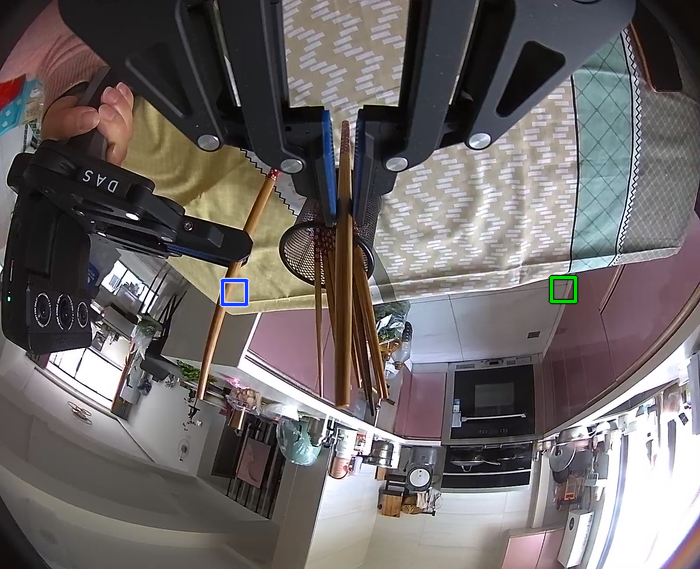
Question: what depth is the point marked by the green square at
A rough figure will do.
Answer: 127 cm

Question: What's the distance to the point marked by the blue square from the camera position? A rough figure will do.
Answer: 53 cm

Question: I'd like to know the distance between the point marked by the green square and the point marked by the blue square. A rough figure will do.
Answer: 175 cm

